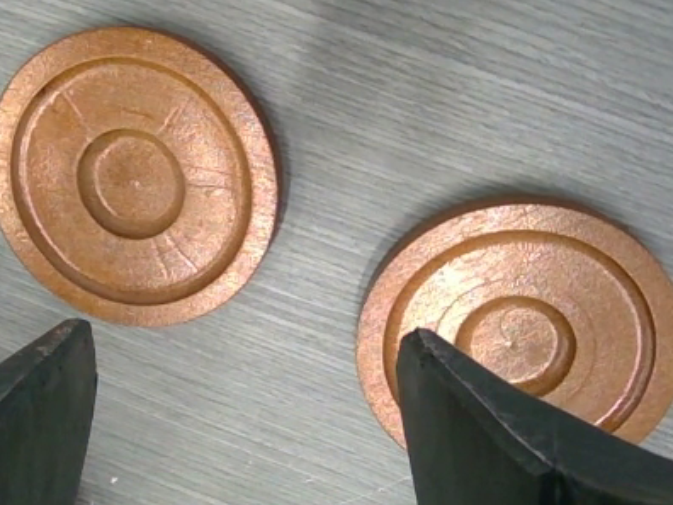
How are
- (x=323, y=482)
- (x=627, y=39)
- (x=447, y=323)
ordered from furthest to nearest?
1. (x=323, y=482)
2. (x=447, y=323)
3. (x=627, y=39)

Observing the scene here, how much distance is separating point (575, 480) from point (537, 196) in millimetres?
186

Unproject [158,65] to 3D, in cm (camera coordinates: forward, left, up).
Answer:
(24.2, 6.0, 6.3)

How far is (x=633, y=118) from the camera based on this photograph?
24.2cm

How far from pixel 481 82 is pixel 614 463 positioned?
180mm

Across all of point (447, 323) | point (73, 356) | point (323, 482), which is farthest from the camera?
point (323, 482)

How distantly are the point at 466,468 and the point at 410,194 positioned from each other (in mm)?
162

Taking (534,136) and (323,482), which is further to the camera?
(323,482)

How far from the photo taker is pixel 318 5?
23.9 cm

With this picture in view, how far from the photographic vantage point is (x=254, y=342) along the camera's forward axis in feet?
0.931

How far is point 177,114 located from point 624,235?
0.152 meters

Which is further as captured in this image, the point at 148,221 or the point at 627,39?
the point at 148,221

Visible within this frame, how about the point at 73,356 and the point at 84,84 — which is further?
the point at 84,84

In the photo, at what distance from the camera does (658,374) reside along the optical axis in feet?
0.856

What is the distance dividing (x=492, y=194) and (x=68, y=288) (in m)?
0.159

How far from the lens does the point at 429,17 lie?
237 mm

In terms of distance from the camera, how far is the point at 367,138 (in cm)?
25.2

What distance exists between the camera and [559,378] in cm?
26.8

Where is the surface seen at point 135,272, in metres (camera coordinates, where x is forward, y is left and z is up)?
(0.270, 0.076, -0.008)

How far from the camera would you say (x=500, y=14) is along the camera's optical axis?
23.5cm

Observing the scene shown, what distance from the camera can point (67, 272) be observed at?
272 mm

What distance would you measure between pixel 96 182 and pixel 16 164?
3.0 centimetres

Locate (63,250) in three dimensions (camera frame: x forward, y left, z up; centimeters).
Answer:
(27.0, 10.3, 0.1)
